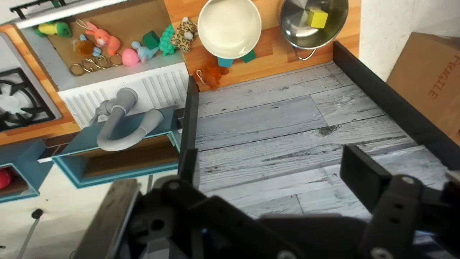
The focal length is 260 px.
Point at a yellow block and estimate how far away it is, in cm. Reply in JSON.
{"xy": [317, 18], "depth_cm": 53.1}
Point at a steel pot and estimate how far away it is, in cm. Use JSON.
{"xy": [313, 39], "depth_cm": 55.2}
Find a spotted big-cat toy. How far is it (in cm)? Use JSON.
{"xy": [183, 34], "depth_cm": 53.8}
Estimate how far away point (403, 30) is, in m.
1.147
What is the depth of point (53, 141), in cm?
68.3
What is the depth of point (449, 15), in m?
1.117
